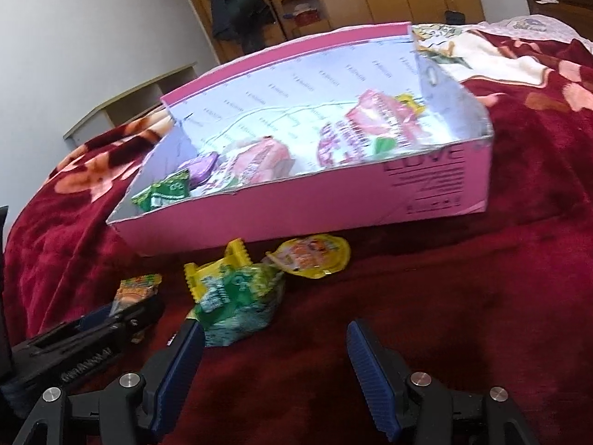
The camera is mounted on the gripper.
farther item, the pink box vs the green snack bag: the pink box
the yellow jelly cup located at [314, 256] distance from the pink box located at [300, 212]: 3 cm
